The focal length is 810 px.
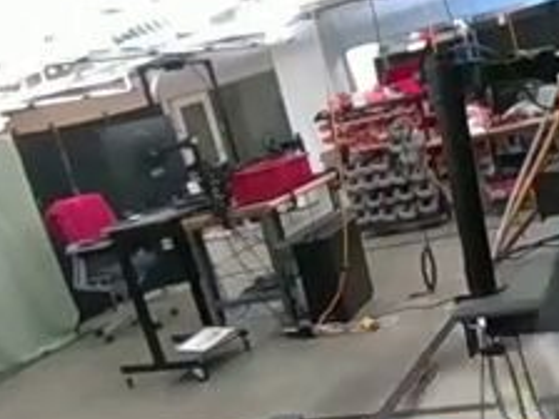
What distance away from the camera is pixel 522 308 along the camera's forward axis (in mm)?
1266

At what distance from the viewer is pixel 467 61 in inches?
50.98

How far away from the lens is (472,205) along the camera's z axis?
4.265 feet

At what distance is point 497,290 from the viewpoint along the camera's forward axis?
1.369 m

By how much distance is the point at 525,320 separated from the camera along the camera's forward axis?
1.262 meters
